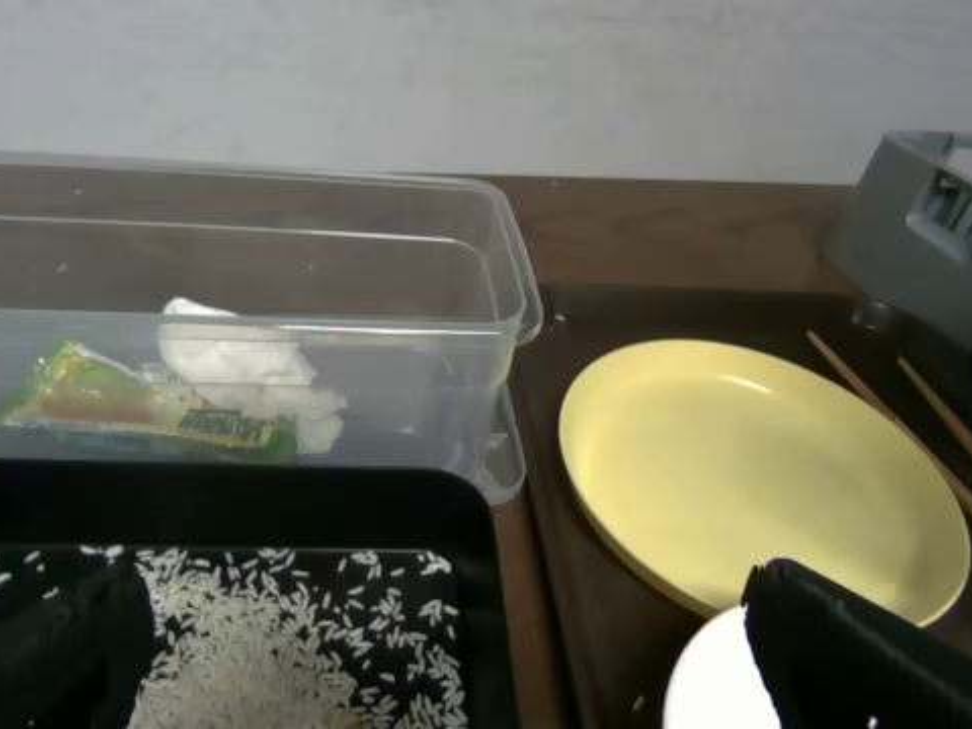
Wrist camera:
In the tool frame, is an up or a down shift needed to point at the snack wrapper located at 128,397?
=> To aim directly at the snack wrapper located at 128,397, the end effector must shift, in its own frame, down.
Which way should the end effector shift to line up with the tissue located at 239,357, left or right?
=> Relative to the end effector, the tissue located at 239,357 falls on the left.
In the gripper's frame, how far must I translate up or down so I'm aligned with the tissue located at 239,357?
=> The up/down move of the end effector in its own frame that lines it up with the tissue located at 239,357 is 31 millimeters down.
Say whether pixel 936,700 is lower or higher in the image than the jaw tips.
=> Pixel 936,700 is lower in the image.
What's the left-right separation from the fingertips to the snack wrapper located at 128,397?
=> Taken left-right from the claw, the snack wrapper located at 128,397 is located 121 millimeters to the left.
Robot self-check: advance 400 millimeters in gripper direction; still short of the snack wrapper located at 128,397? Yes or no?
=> no
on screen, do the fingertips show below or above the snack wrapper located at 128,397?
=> The fingertips appear below the snack wrapper located at 128,397 in the photo.
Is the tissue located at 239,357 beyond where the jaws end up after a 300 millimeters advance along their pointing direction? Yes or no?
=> no
